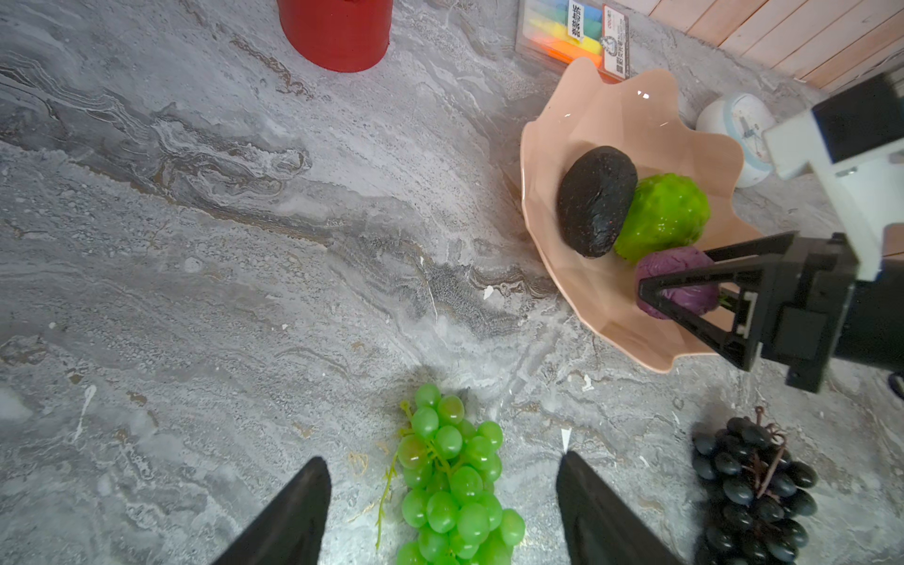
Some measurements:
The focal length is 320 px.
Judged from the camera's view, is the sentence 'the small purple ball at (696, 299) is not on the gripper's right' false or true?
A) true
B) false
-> B
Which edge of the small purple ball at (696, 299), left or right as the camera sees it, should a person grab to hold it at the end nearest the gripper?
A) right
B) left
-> B
